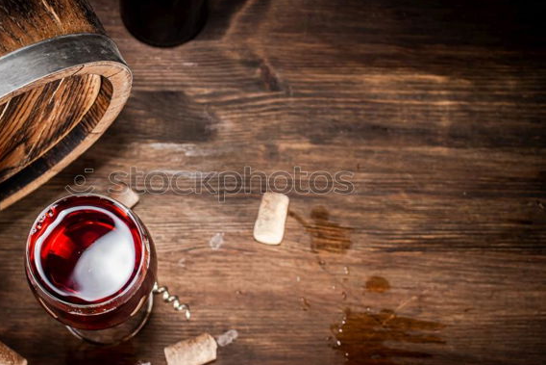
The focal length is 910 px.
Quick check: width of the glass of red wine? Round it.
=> About 0.09 m.
